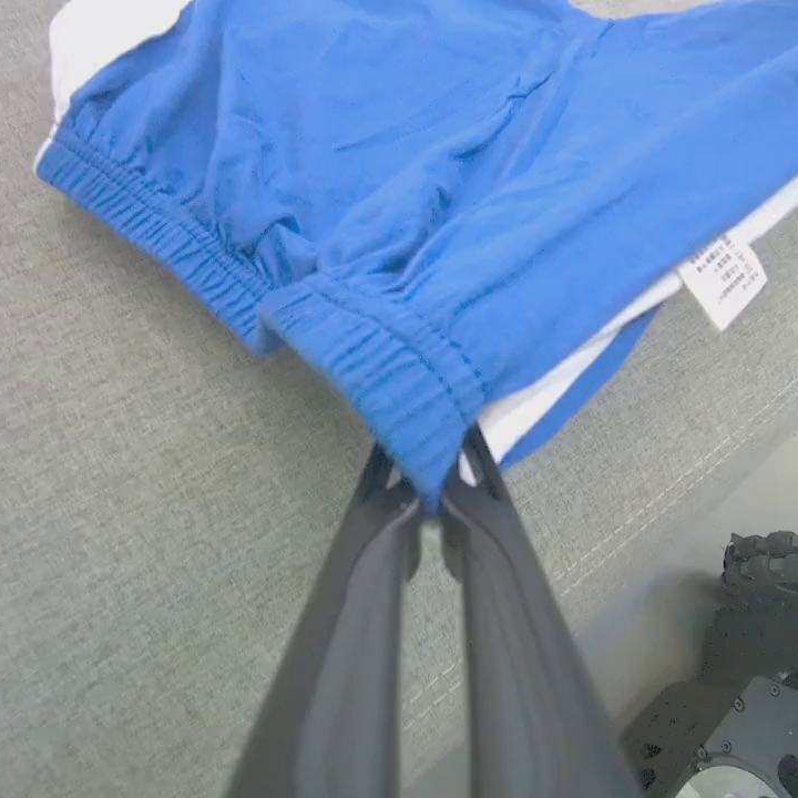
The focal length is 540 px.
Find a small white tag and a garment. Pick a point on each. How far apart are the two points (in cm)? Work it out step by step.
Small white tag: at (724, 275), depth: about 13.2 cm
Garment: at (413, 208), depth: about 16.7 cm
Difference in the image plane: about 8.1 cm
Depth difference = 16.7 - 13.2 = 3.5 cm
Straight-line distance = sqrt(difference in the image plane^2 + depth difference^2) = sqrt(8.1^2 + 3.5^2) = 8.8 cm
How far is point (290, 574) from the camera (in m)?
0.168
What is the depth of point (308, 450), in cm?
17.9
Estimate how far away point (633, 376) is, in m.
0.222
